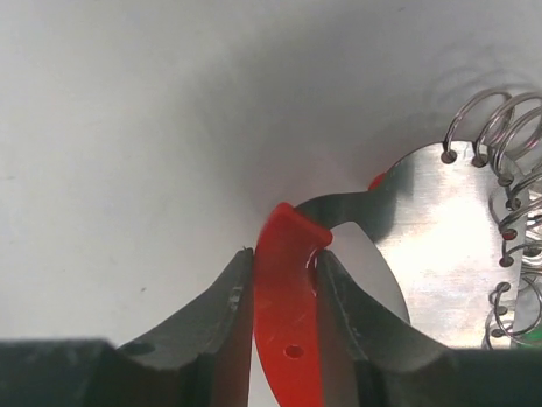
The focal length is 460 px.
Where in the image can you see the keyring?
[289, 315]

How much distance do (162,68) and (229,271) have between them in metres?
0.075

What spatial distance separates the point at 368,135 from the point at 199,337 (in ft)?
0.285

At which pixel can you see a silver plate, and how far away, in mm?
[441, 233], 141 mm

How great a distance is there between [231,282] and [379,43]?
7.7cm

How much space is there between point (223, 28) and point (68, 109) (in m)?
0.074

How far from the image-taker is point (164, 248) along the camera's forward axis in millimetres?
195

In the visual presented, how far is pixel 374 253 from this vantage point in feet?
0.518

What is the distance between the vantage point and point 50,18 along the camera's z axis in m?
0.159

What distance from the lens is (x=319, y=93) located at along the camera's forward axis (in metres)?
0.139

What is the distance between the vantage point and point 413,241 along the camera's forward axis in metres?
0.146

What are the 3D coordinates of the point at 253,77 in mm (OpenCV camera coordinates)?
(-5, -40, 144)

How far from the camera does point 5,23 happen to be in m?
0.167

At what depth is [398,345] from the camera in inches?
2.85

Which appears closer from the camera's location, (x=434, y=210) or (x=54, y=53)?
(x=434, y=210)

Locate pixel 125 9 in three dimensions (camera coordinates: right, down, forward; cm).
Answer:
(-4.7, -6.2, 14.8)

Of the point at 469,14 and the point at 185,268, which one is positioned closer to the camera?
the point at 469,14

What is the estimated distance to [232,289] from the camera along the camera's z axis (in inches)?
4.14

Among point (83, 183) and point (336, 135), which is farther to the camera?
point (83, 183)
